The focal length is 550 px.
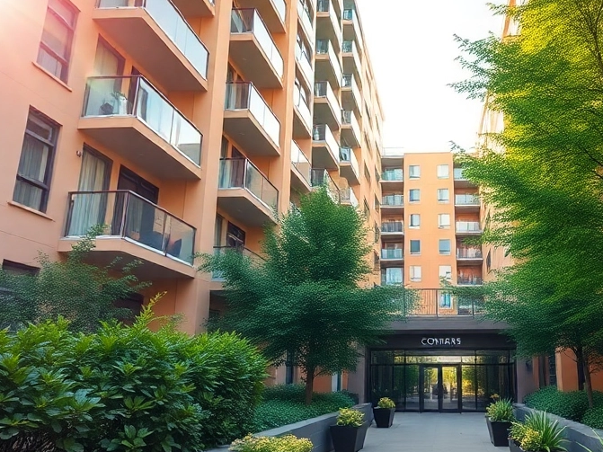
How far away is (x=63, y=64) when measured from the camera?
1258cm

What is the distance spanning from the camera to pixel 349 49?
110ft

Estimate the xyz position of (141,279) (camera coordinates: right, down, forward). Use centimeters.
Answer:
(-381, 132, 1440)

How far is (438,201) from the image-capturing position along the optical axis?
144 ft

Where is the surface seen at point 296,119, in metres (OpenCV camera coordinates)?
(-0.07, -4.47, 23.48)

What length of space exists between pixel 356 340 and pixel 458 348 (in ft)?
39.8

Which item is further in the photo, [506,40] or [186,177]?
[186,177]

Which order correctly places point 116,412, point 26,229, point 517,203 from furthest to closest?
point 26,229
point 517,203
point 116,412

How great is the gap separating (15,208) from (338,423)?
25.7 ft

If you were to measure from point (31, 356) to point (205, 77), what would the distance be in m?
12.6

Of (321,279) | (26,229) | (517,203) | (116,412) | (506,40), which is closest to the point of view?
(116,412)

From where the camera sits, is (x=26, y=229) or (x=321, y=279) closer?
(x=26, y=229)

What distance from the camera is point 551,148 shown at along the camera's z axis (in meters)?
7.30

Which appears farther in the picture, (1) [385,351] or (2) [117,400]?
(1) [385,351]

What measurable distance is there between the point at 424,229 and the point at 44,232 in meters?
34.8

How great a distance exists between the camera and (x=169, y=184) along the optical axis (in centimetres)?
1591

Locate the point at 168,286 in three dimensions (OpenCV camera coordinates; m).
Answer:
(-3.32, 1.58, 15.00)

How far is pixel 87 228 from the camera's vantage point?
40.1 ft

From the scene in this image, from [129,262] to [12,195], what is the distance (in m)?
2.80

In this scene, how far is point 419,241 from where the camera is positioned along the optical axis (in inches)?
1688

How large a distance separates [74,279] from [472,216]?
38.2m

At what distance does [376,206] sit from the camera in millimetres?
42310

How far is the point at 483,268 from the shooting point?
39481 mm
